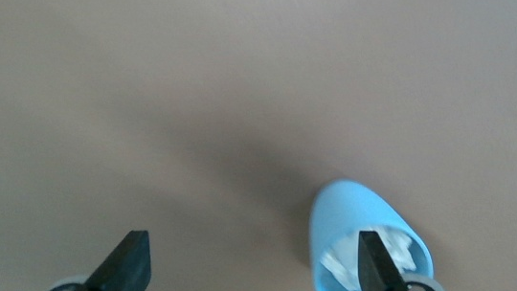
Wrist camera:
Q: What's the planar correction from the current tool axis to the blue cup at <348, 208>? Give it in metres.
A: Shift 0.062 metres to the right and 0.028 metres down.
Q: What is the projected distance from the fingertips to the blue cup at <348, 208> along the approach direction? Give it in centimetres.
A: Roughly 11.0 centimetres ahead of the tips.
